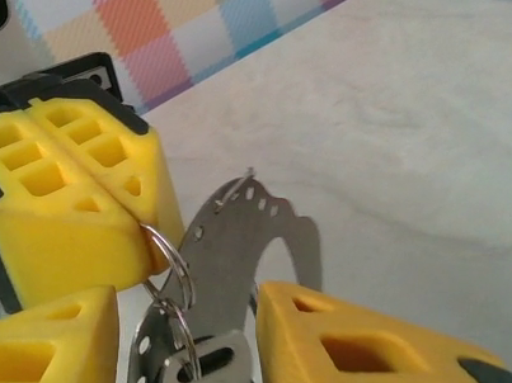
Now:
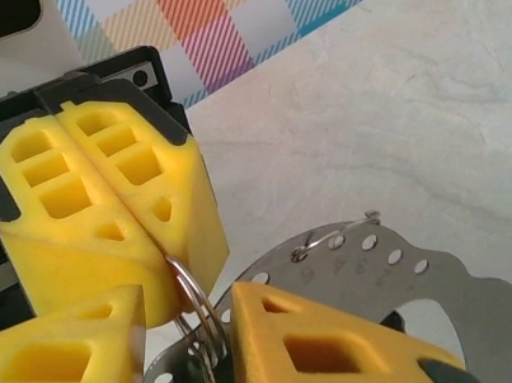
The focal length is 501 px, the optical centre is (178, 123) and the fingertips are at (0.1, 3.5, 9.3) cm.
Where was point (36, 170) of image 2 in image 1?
[12, 157]
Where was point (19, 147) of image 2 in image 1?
out of view
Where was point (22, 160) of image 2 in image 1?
out of view
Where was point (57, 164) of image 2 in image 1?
[31, 151]
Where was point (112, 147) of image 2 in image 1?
[81, 137]
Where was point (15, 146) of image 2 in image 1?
out of view
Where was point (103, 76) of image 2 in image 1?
[65, 77]
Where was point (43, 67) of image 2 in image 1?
[1, 70]
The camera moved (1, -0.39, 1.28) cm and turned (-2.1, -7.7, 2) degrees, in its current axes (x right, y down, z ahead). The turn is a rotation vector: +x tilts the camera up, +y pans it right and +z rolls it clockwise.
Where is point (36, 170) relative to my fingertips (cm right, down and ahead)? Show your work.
Match in image 1: (12, 157)
Lens distortion: small
With the camera's turn undone = (12, 157) rotated by (2.1, 7.7, -2) degrees = (85, 142)
Parallax in x = 85 - 36 = 49 px
Pixels from centre = 85 - 178 = -93 px
Depth = (focal length * move right - pixels from centre * move ahead) / parallax = (501 * 1 - (-93) * 1.28) / 49 = (501 - (-119.04)) / 49 = 620.04 / 49 = 12.7 cm
Right of the camera = (x - centre x) * depth / focal length = (36 - 178) * 12.7 / 501 = -3.6 cm
Down from the camera = (y - centre y) * depth / focal length = (170 - 123) * 12.7 / 501 = 1.2 cm
From the fingertips = (right, down, depth) - fingertips = (-3.6, 1.2, 12.7) - (0.1, 3.5, 9.3) = (-3.7, -2.3, 3.4) cm
Between the fingers? no
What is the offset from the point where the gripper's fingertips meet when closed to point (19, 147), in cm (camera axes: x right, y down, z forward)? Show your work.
Match in image 1: out of view, so can't triangulate
Depth: about 13.0 cm
Right of the camera = (x - centre x) * depth / focal length = (19 - 178) * 13.0 / 501 = -4.1 cm
Down from the camera = (y - centre y) * depth / focal length = (147 - 123) * 13.0 / 501 = 0.6 cm
From the fingertips = (right, down, depth) - fingertips = (-4.1, 0.6, 13.0) - (0.1, 3.5, 9.3) = (-4.2, -2.9, 3.7) cm
Between the fingers? no
